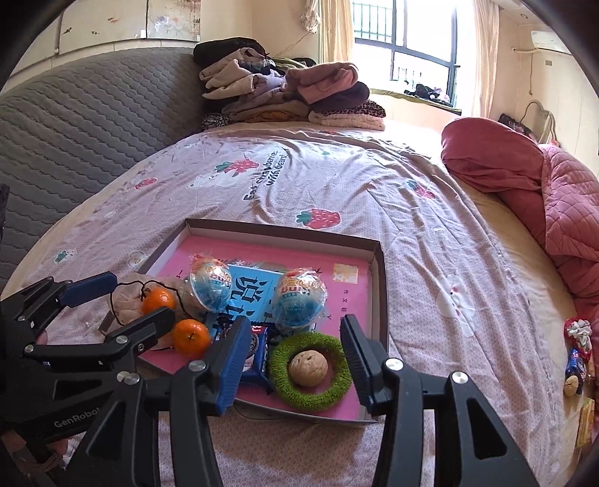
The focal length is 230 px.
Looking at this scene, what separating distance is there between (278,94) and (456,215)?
1.068 metres

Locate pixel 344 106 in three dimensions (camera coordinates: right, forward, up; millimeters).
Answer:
(227, 895, 740)

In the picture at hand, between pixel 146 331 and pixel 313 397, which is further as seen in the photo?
pixel 313 397

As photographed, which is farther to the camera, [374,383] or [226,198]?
[226,198]

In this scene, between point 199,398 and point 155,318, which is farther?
point 155,318

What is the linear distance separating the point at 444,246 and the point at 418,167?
349 mm

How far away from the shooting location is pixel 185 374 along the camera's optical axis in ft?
0.228

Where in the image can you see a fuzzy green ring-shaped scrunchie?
(311, 365)

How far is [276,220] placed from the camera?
38.1 centimetres

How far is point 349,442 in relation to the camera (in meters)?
0.149

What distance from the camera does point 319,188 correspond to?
17.87 inches

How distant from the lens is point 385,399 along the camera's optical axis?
0.213 ft

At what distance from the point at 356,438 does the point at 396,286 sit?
0.188m

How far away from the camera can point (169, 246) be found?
31.1 cm

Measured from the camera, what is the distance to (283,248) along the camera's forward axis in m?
0.323

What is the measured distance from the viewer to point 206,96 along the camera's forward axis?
927 millimetres

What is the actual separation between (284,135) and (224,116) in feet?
1.962

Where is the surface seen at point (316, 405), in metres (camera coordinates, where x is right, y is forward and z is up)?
(0.015, 0.158, -0.114)
